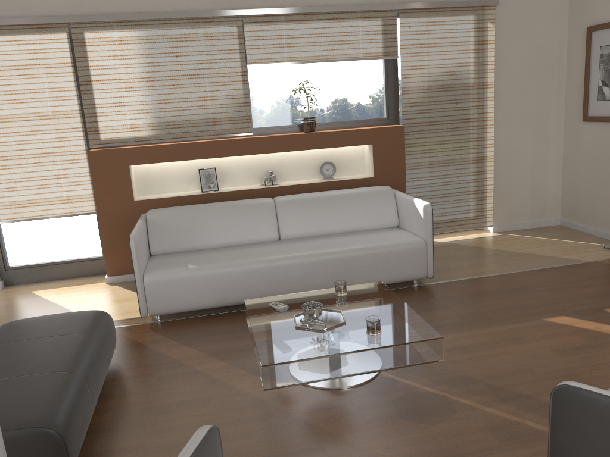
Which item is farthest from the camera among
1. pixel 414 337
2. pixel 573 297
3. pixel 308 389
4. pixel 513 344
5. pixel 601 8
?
pixel 601 8

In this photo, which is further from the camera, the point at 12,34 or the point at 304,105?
the point at 304,105

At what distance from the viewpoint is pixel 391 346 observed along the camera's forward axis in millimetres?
2538

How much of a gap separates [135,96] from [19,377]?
9.51ft

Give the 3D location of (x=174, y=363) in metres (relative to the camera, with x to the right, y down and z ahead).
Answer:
(-0.78, 0.81, 3.17)

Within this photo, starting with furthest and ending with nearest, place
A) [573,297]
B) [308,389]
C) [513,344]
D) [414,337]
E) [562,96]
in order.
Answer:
[562,96] → [573,297] → [513,344] → [308,389] → [414,337]

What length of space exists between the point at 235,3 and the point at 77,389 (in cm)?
356

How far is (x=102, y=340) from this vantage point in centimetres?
290

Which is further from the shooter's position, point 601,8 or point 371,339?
point 601,8

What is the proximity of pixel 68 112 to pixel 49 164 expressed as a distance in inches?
19.0

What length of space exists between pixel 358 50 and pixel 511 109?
1712 mm

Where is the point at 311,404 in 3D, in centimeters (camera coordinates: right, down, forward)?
(3, 88, 262)

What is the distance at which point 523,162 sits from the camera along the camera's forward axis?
5512 mm

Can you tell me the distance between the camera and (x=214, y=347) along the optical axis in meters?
3.34

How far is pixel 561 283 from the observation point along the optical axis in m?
4.01

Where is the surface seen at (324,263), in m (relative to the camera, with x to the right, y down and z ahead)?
(0.15, 0.26, 3.92)

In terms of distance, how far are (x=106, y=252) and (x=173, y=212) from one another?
929 mm

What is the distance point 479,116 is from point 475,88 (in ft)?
0.91

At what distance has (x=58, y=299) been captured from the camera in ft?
14.7

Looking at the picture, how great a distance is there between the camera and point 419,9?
495cm

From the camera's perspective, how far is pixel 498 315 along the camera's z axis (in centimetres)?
351

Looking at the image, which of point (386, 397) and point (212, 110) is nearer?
point (386, 397)

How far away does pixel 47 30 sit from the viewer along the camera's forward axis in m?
4.38
